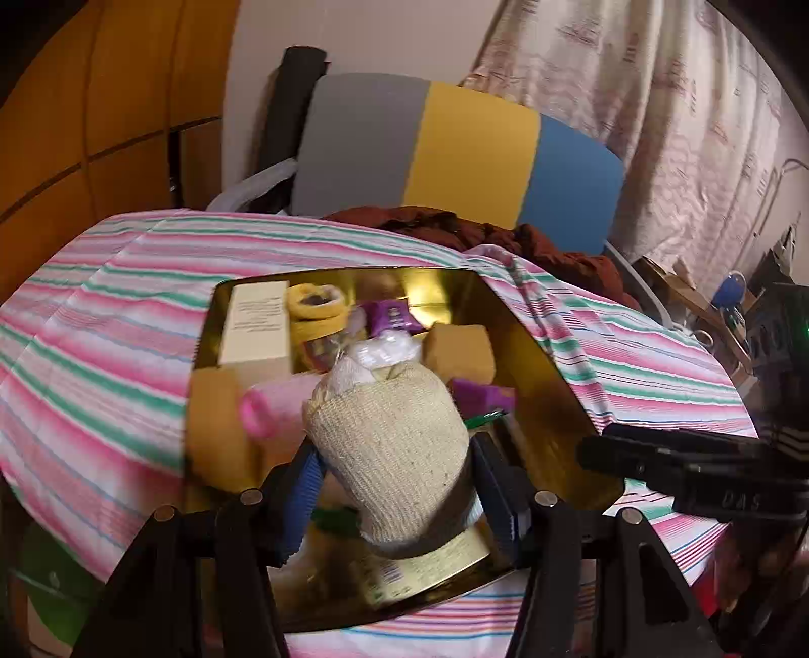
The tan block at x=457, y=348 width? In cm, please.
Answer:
6.4 cm
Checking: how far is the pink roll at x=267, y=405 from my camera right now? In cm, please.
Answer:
16.6 cm
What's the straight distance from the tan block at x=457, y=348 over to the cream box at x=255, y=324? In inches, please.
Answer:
6.5 in
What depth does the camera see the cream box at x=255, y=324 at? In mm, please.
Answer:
217 mm
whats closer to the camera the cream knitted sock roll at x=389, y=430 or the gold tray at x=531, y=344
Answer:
The cream knitted sock roll
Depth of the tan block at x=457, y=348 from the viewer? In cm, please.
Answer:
25.9 cm
